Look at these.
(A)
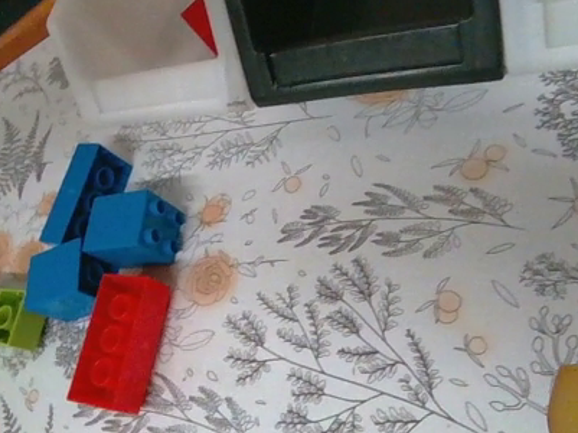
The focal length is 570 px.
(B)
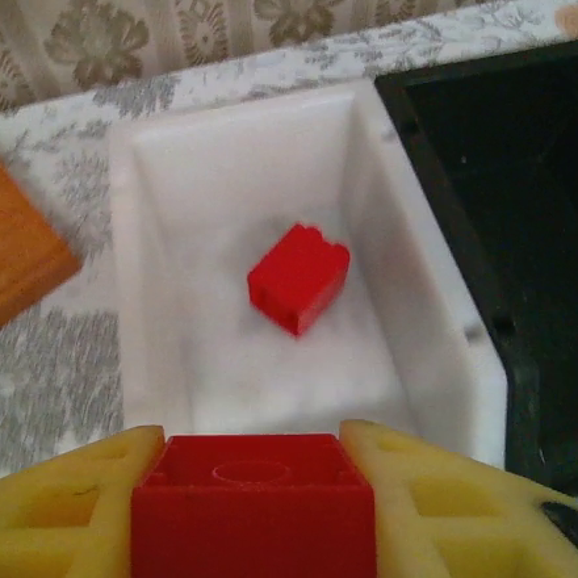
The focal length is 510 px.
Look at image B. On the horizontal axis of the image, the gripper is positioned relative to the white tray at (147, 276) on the right.
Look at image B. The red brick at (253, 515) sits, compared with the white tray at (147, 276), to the right in the photo.
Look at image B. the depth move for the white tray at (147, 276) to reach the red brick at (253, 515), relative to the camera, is closer
